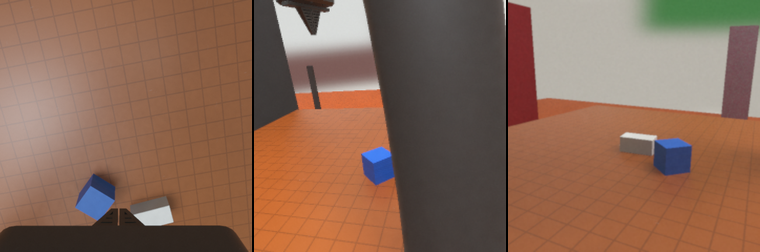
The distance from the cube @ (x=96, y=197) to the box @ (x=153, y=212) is 10 centimetres.
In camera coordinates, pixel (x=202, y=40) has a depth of 40 centimetres.
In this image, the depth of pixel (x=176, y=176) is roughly 46 centimetres.
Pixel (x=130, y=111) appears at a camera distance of 42 centimetres.
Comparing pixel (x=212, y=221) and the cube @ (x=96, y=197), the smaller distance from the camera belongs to the cube @ (x=96, y=197).
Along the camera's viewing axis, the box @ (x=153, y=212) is 44 centimetres out.
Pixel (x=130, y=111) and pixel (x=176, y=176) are 15 centimetres apart.
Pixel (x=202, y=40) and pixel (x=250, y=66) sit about 9 centimetres from each other.
